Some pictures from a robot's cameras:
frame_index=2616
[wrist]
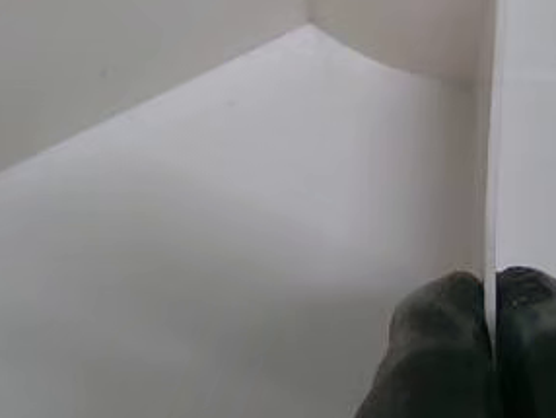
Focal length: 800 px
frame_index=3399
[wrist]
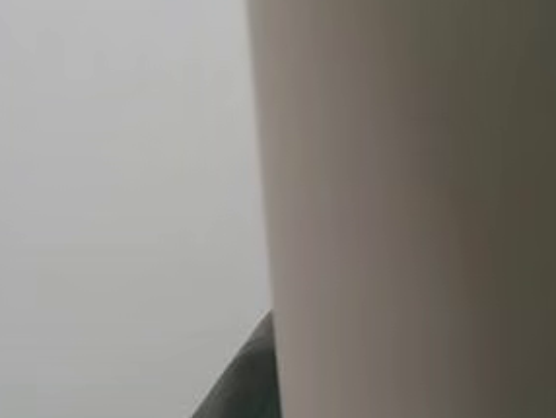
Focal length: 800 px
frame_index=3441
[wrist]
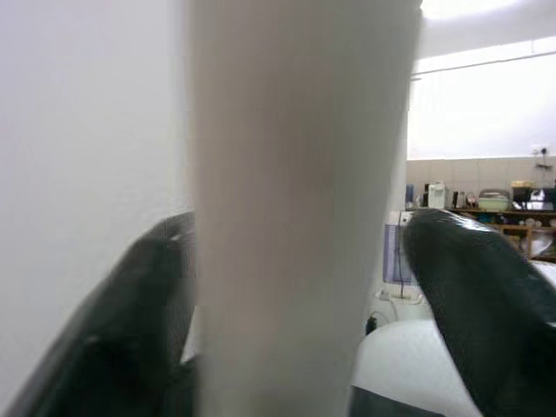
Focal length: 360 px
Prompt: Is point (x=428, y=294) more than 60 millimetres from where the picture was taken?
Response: yes

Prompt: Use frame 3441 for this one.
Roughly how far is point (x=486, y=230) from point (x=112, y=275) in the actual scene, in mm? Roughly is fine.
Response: It comes to 72 millimetres.

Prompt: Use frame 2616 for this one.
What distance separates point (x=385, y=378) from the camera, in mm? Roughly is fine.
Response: About 71 millimetres.

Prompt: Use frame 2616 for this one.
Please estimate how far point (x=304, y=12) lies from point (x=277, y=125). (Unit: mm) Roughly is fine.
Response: Roughly 23 millimetres.

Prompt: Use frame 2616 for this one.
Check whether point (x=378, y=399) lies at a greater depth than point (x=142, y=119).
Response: no

